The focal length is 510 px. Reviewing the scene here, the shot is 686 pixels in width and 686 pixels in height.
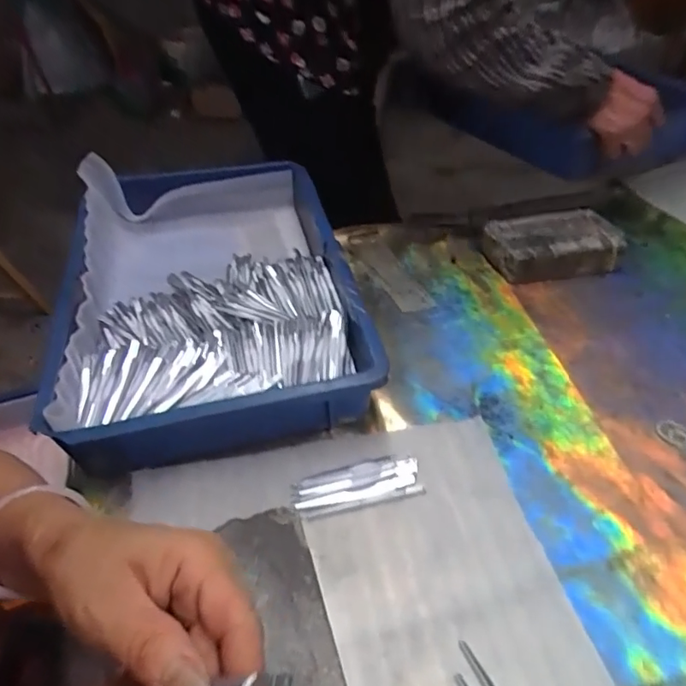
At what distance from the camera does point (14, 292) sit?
1.41 metres

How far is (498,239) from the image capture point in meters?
0.64

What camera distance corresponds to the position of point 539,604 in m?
0.37

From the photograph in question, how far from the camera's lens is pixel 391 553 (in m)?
0.40

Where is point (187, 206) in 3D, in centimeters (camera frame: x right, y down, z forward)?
(-21.7, -19.1, 71.3)

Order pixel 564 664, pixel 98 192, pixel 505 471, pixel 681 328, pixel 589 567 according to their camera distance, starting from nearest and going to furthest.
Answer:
pixel 564 664 < pixel 589 567 < pixel 505 471 < pixel 681 328 < pixel 98 192

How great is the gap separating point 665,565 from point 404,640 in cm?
20.9

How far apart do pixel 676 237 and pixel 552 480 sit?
19.42 inches

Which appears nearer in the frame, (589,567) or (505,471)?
(589,567)

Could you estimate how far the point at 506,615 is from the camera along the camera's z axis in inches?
14.33

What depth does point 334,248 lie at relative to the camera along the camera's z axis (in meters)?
0.57

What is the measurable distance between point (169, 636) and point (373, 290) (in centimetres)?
49.6

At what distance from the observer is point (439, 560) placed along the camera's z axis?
0.39m

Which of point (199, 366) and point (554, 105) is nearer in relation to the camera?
point (199, 366)

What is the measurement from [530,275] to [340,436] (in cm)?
34.8

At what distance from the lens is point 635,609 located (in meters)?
0.37

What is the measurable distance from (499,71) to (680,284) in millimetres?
344

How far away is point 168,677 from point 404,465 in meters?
0.28

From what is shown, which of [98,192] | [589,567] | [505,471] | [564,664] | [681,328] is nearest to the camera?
[564,664]

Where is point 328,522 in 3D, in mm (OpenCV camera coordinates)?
(-12, 145, 413)

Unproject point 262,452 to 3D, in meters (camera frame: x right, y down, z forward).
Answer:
(-0.073, 0.099, 0.460)

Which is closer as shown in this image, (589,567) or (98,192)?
(589,567)

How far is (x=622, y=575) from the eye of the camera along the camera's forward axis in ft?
1.26
